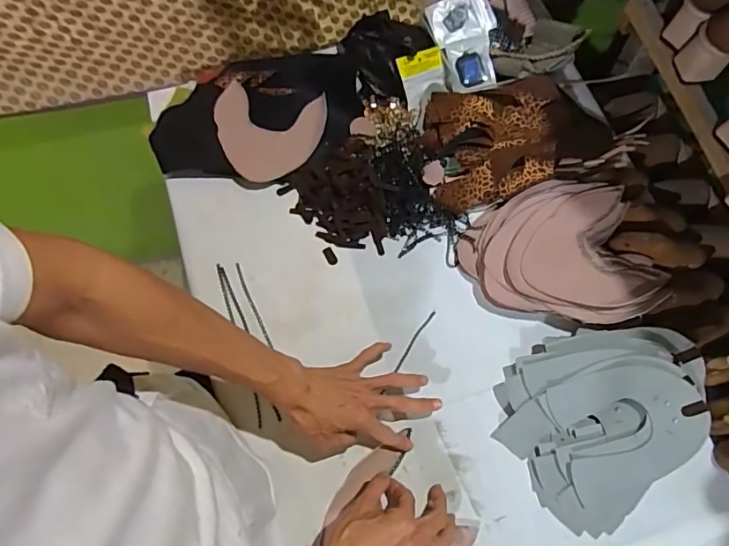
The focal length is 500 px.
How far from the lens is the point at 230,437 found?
56.7cm

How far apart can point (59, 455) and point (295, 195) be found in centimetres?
52.1

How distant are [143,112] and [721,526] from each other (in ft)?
3.92

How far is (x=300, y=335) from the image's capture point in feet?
2.24

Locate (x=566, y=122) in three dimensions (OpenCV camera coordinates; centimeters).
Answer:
(29.7, -22.1, 70.9)

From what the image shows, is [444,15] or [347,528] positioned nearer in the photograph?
[347,528]

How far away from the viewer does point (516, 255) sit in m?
0.66

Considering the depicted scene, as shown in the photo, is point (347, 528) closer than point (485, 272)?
Yes

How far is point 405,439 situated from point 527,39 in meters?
0.67

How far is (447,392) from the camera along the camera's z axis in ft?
2.11

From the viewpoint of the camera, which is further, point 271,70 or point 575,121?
point 271,70

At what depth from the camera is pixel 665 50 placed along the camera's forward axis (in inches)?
27.11

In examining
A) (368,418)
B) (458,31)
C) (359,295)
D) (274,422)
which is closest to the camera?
(368,418)

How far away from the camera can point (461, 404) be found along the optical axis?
25.04 inches

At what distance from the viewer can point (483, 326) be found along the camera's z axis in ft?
2.21

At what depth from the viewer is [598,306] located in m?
0.62

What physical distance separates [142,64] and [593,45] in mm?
941

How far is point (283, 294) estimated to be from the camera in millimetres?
706

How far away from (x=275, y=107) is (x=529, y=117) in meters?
0.39

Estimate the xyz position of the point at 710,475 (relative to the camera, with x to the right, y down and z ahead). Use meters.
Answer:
(0.427, 0.252, 0.582)

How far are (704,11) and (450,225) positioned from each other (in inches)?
17.16

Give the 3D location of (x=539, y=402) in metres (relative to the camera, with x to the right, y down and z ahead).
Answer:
(0.215, 0.159, 0.596)

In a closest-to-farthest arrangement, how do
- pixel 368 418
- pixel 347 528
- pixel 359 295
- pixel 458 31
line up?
pixel 347 528 < pixel 368 418 < pixel 359 295 < pixel 458 31
